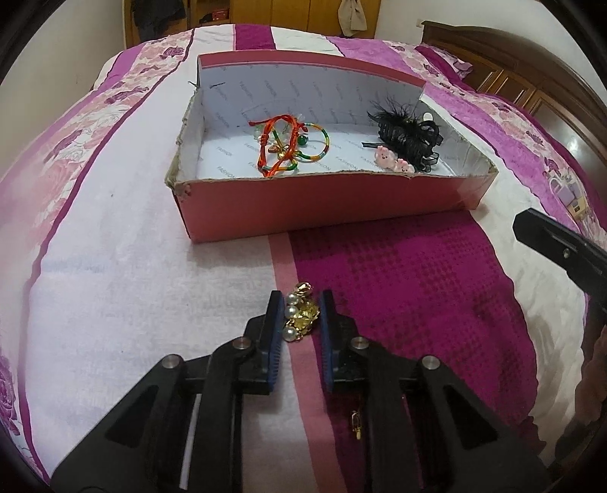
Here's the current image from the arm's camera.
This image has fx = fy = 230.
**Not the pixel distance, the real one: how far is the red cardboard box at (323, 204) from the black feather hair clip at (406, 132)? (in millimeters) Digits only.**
151

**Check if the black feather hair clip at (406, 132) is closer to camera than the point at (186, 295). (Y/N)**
N

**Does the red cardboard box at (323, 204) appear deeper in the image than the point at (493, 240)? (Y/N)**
N

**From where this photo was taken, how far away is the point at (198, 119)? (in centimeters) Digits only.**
18.2

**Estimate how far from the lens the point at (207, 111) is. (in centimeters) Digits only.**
20.5

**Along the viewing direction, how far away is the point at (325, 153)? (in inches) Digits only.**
8.0

